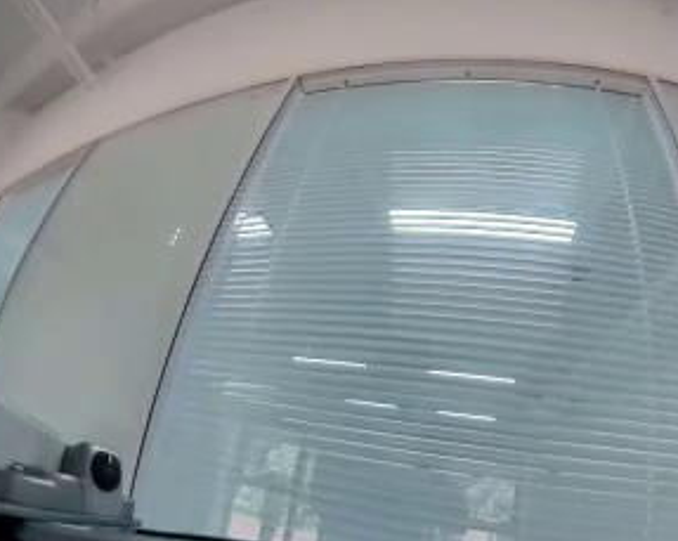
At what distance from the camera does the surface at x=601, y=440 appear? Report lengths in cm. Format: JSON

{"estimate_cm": 41}

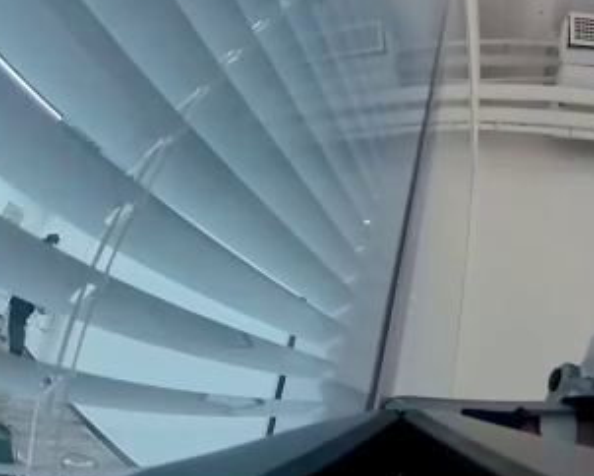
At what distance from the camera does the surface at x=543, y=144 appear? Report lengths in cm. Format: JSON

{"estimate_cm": 161}

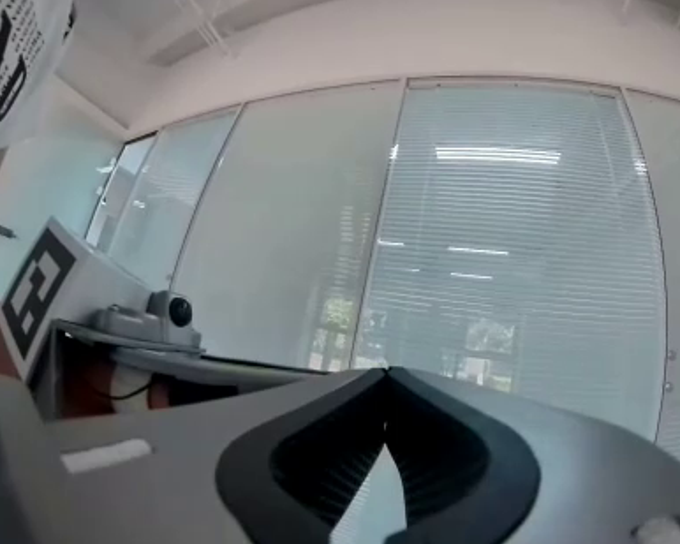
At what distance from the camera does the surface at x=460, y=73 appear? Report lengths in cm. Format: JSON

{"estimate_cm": 100}

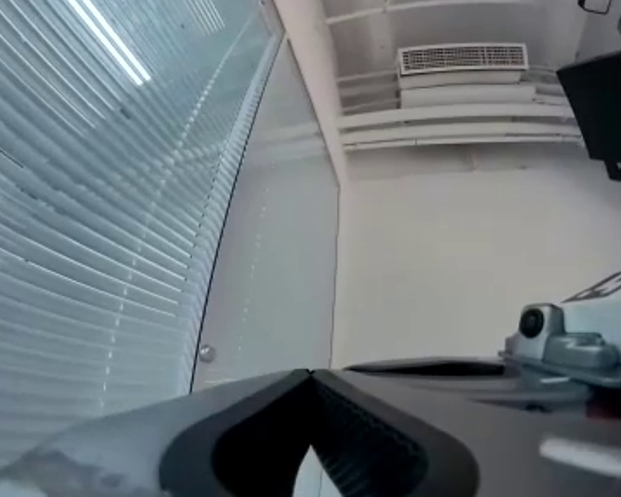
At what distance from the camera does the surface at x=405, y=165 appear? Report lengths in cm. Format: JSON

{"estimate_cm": 220}

